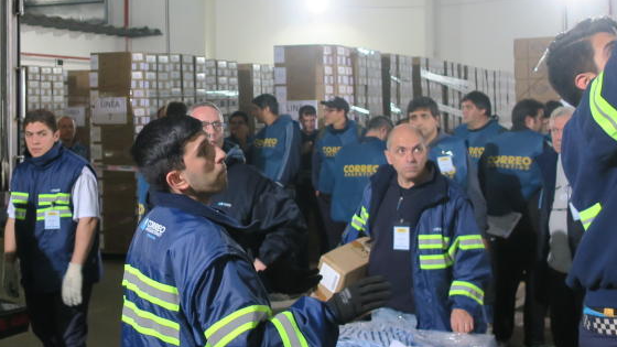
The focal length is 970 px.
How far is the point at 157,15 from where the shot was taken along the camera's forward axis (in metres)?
20.2

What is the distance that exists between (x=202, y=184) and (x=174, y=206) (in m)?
0.13

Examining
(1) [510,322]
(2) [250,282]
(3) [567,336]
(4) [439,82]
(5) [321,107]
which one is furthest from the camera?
(4) [439,82]

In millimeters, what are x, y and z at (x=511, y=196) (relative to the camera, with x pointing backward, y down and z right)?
(-6820, 152, 1384)

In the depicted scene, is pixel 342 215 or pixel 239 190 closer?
pixel 239 190

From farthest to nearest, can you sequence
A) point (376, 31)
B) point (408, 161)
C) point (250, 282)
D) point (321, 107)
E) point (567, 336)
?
point (376, 31) > point (321, 107) > point (567, 336) > point (408, 161) > point (250, 282)

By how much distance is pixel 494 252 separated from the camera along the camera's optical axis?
266 inches

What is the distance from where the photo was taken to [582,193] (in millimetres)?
2769

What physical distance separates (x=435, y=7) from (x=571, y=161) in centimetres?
1494

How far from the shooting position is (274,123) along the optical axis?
9648mm

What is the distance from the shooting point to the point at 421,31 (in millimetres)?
17481

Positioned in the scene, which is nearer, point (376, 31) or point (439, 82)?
point (439, 82)

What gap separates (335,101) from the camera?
907 cm

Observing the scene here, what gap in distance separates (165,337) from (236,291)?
25 centimetres

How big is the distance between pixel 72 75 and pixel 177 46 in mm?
9043

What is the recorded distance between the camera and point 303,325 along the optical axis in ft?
7.41

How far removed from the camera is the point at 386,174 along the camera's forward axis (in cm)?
468

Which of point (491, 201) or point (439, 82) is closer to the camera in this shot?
point (491, 201)

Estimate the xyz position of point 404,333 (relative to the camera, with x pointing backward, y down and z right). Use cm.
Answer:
(-364, 58, 35)

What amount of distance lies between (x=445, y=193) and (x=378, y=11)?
45.1 ft

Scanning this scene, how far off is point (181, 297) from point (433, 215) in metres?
2.35

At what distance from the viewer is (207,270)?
2.19m

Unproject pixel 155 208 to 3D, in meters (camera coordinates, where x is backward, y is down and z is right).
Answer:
(-2.46, 0.09, -0.39)
